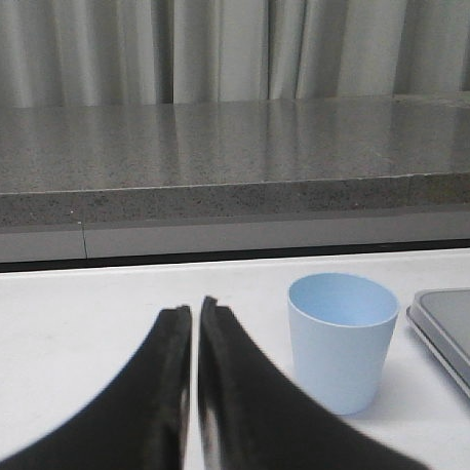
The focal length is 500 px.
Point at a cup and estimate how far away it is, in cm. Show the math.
Location: (342, 340)
Edges: (290, 330), (386, 354)
Size in the image = √((386 − 290)² + (354 − 330)²) = 99 px
True size ≈ 6.5 cm
Depth = focal length × true size / size in the image = 500 × 6.5 / 99 = 32.8 cm
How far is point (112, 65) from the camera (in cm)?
113.1
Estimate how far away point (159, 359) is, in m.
0.090
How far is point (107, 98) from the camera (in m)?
1.141
